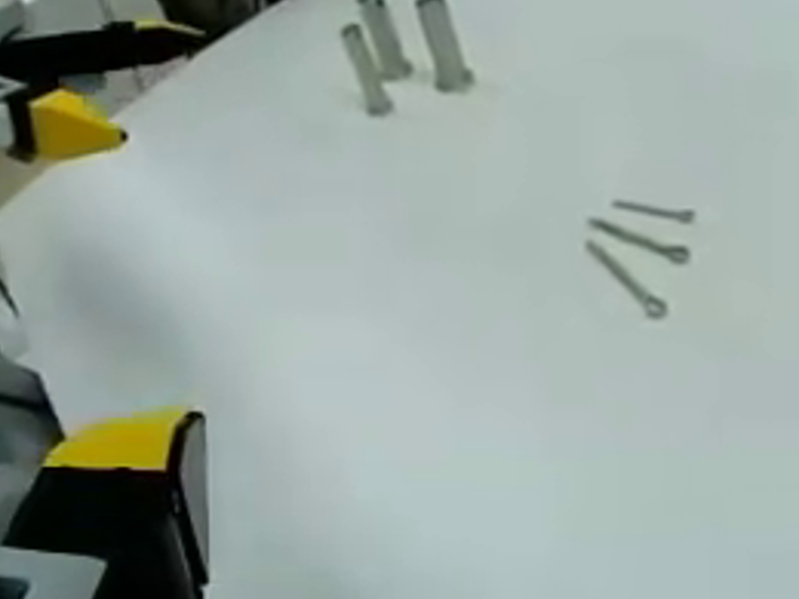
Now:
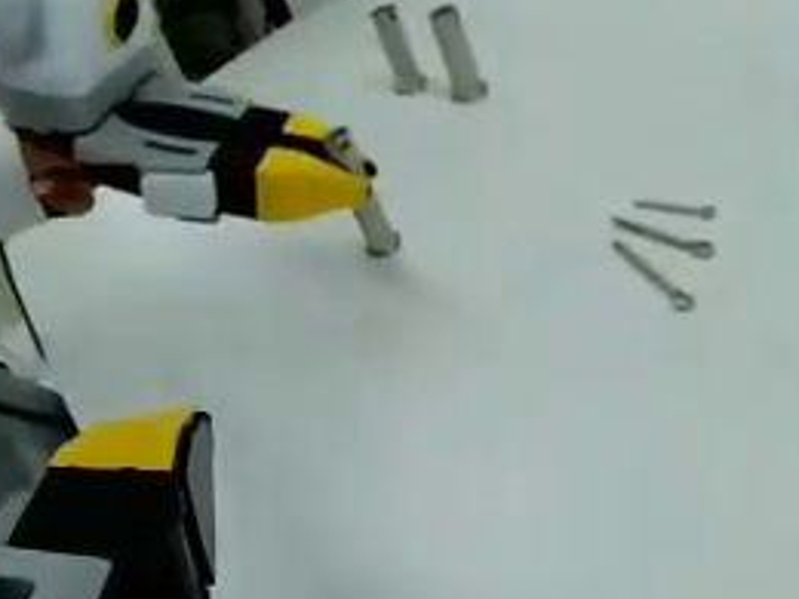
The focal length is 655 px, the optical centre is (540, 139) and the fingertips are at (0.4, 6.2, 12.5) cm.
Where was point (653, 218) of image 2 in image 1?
[631, 220]
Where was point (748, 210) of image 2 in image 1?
[730, 213]
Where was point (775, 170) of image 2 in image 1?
[760, 172]
